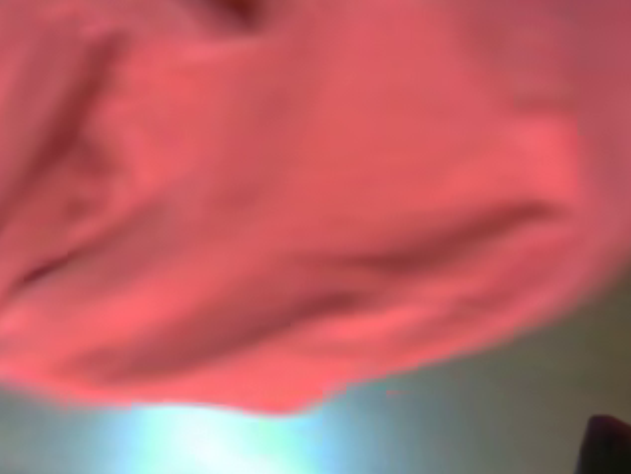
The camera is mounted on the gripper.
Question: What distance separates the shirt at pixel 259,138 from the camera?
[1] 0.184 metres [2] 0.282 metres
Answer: 2

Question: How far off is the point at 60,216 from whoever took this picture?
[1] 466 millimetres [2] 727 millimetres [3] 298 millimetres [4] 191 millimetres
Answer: 3

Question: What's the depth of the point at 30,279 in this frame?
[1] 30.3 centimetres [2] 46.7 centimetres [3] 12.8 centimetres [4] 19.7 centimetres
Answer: 1

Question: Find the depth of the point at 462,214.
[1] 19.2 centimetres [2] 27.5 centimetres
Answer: 2

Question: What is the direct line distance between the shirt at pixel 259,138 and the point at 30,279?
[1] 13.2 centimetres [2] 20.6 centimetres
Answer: 1

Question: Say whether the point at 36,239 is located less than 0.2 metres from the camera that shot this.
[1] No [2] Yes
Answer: 1

